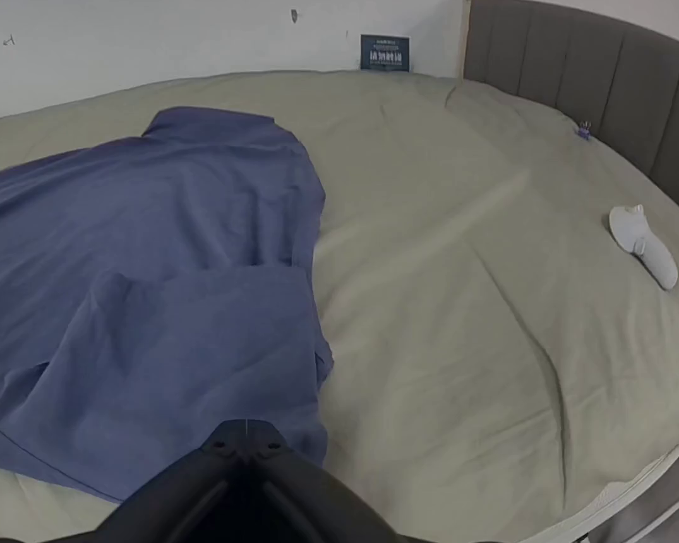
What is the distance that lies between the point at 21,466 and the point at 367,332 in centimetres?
24.1

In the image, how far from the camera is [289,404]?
18.3 centimetres

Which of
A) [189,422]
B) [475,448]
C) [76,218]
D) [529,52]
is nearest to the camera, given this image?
[189,422]

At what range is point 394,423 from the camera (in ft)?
0.66

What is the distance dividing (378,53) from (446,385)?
1.18m

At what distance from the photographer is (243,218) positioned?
1.061 ft

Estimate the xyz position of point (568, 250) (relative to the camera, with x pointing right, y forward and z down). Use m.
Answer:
(0.256, 0.354, -0.021)

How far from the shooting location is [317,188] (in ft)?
1.24

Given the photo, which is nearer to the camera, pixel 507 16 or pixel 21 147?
pixel 21 147

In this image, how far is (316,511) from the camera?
6.4cm

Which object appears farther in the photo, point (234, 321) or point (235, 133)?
point (235, 133)

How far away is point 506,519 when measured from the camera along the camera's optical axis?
163 millimetres

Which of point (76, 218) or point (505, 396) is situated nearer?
point (505, 396)

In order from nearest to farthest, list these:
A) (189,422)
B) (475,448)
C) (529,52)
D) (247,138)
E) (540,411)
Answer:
(189,422), (475,448), (540,411), (247,138), (529,52)

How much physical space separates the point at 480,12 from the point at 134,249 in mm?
1208

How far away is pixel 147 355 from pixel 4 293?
16.6cm

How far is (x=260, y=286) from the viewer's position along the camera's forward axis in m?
0.24

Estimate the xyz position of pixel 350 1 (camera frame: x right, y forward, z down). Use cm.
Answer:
(8.6, 95.0, -85.5)

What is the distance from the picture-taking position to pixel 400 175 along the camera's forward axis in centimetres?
43.4

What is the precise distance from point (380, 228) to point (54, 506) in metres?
0.34

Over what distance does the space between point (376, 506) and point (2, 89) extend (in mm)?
1507

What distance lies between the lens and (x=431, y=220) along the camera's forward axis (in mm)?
367

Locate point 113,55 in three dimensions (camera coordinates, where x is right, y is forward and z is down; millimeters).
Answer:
(-676, 842, -703)
